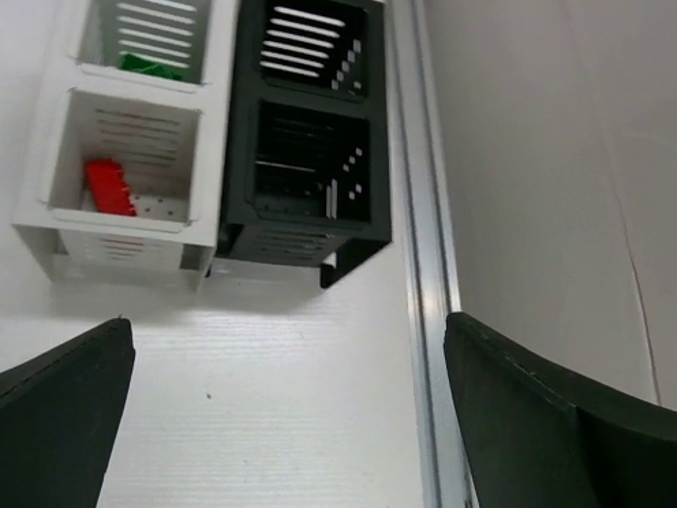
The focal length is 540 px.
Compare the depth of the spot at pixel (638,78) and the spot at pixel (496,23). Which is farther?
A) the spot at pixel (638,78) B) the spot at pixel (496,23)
B

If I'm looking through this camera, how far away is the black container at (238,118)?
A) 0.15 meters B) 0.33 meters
B

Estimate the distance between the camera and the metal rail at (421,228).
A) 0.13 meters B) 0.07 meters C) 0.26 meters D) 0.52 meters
D

